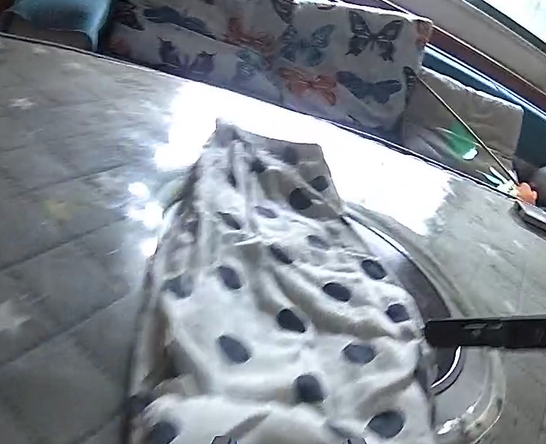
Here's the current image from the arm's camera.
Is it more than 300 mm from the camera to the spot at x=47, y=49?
Yep
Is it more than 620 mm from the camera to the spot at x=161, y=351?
Nope
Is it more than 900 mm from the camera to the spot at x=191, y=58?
Yep
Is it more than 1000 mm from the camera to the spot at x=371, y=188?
Nope
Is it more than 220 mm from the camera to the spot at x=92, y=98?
Yep
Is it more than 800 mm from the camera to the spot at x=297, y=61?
Yep
